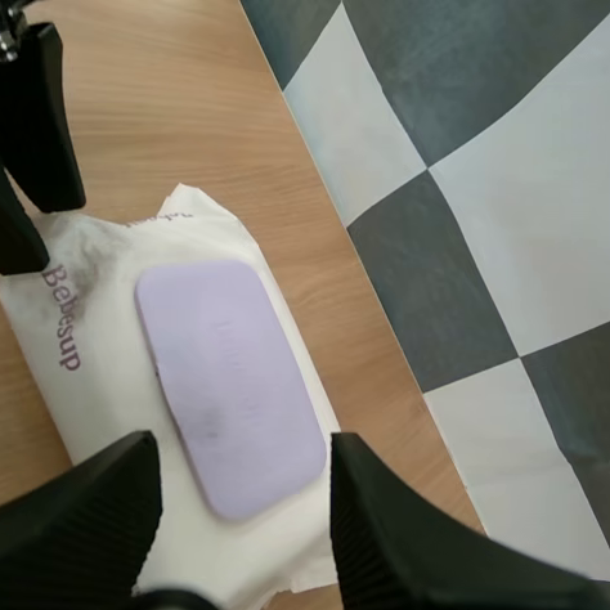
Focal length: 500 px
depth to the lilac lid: 20.9 cm.
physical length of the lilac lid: 10.8 cm.
